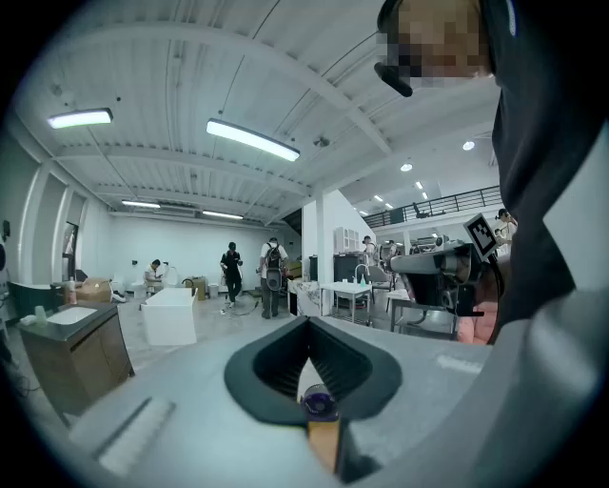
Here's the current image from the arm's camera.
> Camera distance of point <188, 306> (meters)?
Approx. 1.474 m.
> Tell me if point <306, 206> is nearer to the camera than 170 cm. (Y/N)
N.
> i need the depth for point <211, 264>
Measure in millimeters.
Approx. 4150 mm.
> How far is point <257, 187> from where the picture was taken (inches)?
Approx. 118.1 in.
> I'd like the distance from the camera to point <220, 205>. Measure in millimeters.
Approx. 3362 mm.
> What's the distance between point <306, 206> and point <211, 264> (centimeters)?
Approx. 351.3 cm.
